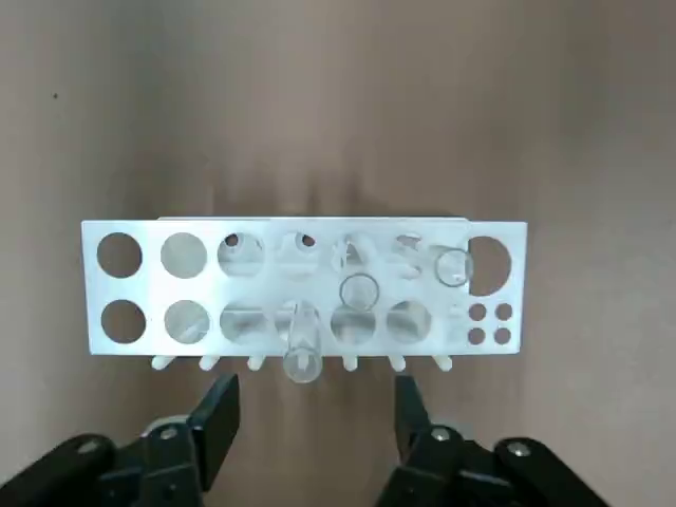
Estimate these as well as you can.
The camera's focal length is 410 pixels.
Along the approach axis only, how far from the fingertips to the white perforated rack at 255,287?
5.2 centimetres along the approach axis.
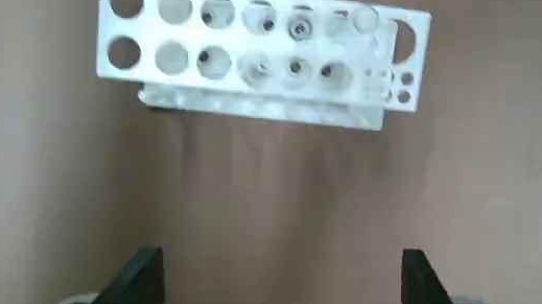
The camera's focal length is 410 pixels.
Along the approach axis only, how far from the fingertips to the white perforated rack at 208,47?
12.9 centimetres along the approach axis.
